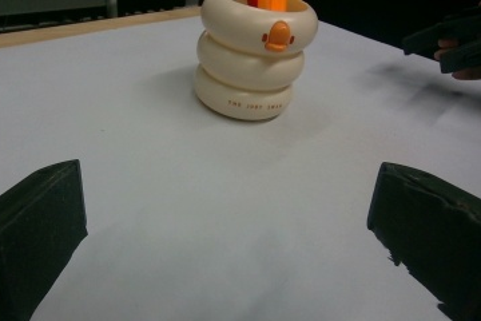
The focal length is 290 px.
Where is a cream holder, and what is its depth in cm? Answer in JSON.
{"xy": [254, 39], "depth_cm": 22.5}
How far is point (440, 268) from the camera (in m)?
0.064
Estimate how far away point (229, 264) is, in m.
0.171
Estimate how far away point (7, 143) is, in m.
0.222
